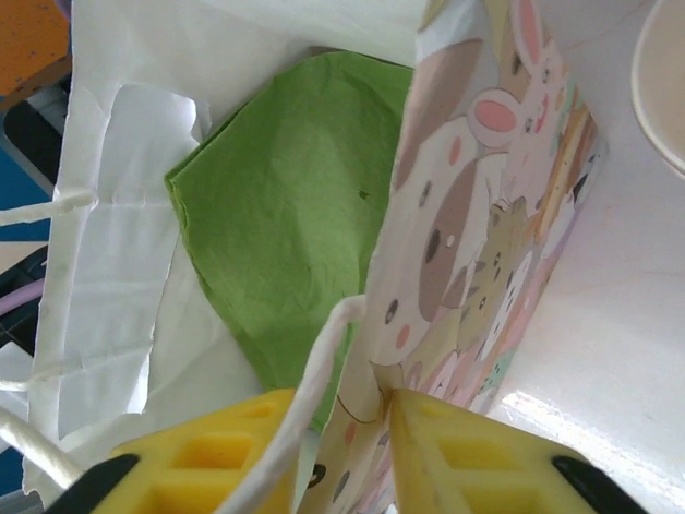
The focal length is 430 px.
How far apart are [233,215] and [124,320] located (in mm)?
76

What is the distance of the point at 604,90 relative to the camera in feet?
0.883

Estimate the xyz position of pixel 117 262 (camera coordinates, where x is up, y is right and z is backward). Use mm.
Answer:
(-3, -107, -202)

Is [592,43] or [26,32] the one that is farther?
[26,32]

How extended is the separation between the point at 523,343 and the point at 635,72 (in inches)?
8.19

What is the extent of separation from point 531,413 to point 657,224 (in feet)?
0.491

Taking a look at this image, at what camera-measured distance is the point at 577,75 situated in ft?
0.915

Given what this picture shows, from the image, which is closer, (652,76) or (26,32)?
(652,76)

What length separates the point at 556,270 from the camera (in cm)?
29.0

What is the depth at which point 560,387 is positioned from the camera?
0.958ft

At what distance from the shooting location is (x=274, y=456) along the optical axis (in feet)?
0.215

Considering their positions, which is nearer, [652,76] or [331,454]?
[331,454]

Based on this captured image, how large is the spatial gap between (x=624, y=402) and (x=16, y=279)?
36.6 cm

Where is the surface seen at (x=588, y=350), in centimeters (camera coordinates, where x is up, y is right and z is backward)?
(-6.2, 16.2, -28.0)

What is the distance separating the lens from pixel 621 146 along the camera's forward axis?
264 mm

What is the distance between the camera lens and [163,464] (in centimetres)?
6.2

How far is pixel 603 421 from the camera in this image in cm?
27.5
